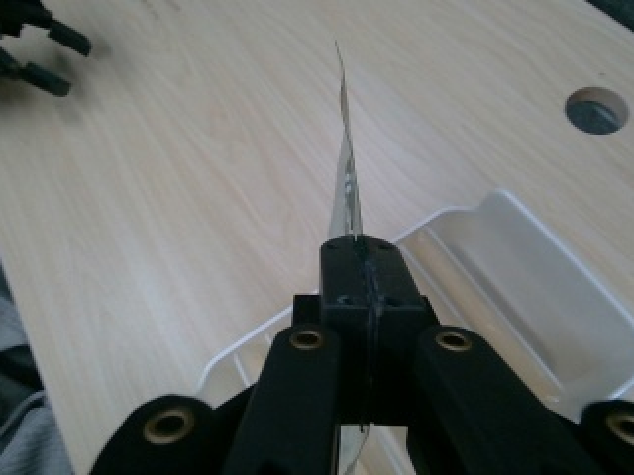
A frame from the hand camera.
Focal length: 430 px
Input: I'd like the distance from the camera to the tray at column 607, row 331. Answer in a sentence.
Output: Seen from the camera, the tray at column 607, row 331 lies at a depth of 10.7 in.
